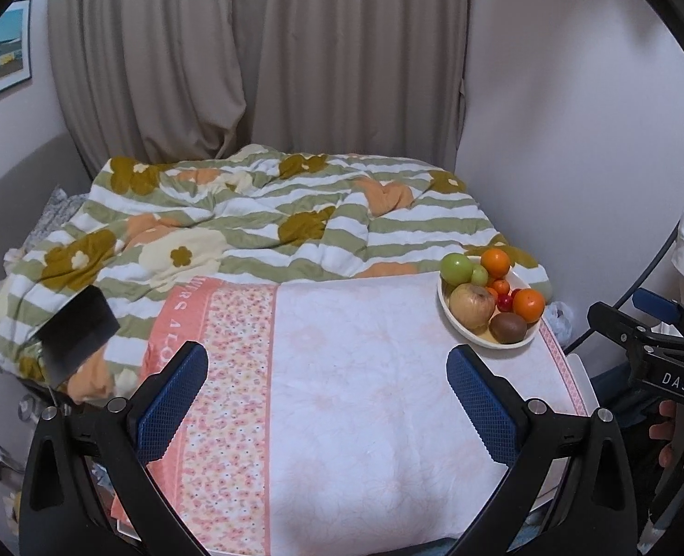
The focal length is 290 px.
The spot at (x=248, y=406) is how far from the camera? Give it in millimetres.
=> 323
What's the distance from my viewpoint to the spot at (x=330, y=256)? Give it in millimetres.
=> 740
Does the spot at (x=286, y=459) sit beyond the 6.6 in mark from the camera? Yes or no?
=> yes
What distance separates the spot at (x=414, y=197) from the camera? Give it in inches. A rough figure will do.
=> 41
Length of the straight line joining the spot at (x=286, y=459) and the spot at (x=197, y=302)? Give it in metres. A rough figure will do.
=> 0.28
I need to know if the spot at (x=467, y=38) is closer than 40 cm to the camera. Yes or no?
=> no
